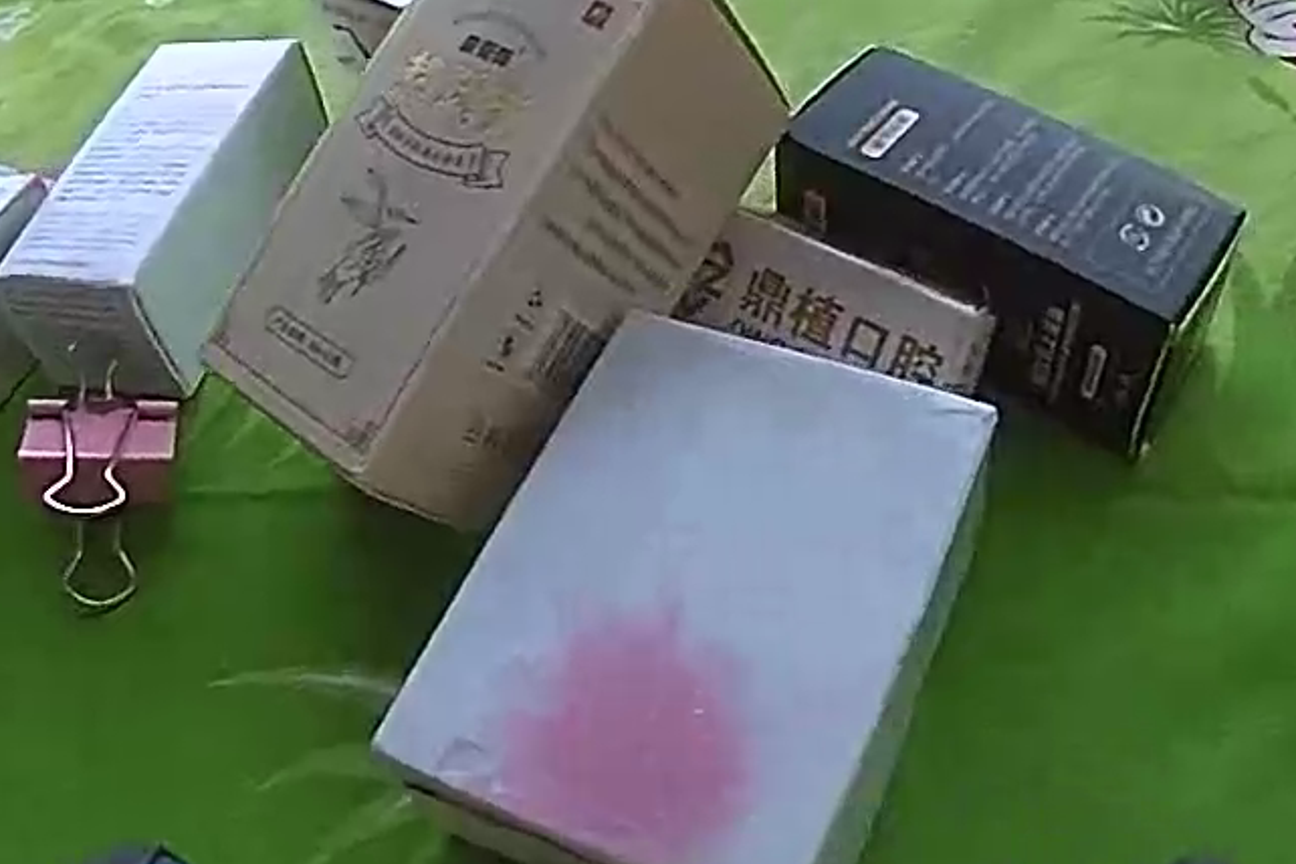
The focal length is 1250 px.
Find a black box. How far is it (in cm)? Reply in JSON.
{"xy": [1087, 249], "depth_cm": 20.3}
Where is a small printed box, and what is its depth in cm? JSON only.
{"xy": [661, 695], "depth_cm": 17.2}
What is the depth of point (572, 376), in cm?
21.1
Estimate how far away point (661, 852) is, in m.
0.16
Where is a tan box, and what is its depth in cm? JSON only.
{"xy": [560, 122], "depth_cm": 18.2}
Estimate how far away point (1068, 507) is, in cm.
22.1
